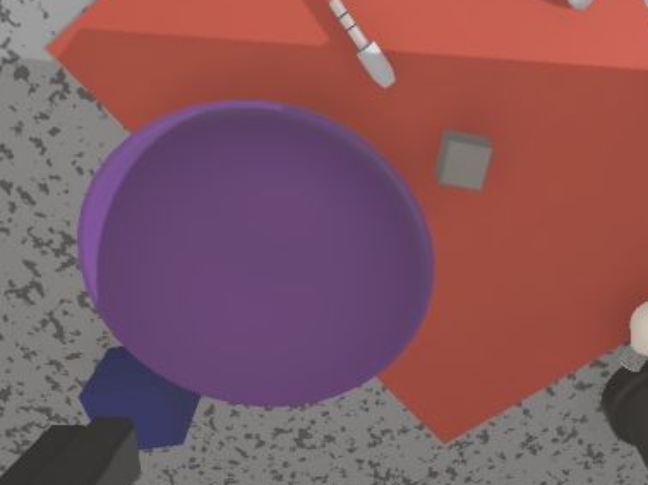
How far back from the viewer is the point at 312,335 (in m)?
0.404

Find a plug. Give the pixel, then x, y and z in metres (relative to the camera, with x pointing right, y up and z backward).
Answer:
[367,48], at (0.026, 0.107, -0.329)

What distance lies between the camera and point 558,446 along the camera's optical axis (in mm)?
475

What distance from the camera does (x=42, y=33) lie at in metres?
0.355

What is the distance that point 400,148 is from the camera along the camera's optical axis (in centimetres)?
36.6

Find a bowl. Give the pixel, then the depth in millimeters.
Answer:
(256, 252), 402 millimeters

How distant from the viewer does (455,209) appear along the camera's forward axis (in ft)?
1.252

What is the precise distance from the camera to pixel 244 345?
404 mm

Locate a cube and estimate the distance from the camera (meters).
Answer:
(463, 160), 0.338 meters

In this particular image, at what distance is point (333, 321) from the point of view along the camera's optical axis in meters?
0.401
